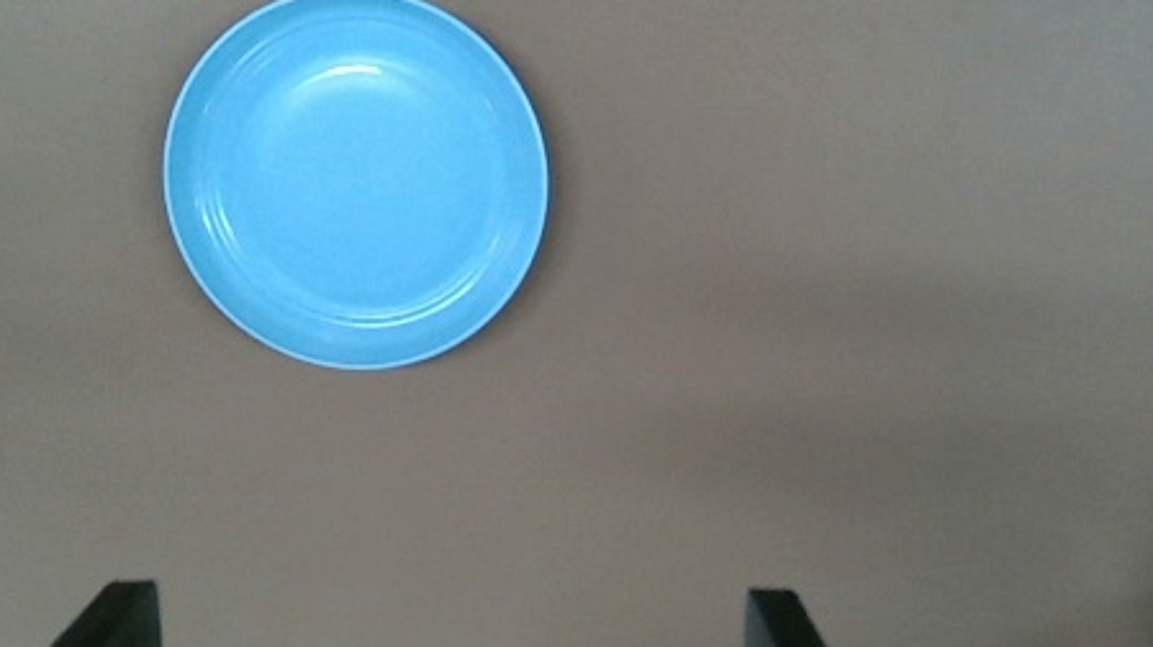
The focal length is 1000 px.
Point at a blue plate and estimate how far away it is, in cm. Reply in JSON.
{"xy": [358, 175], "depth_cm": 53.3}
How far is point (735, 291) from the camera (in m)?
0.546
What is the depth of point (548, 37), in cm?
52.1
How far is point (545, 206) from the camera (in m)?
0.521
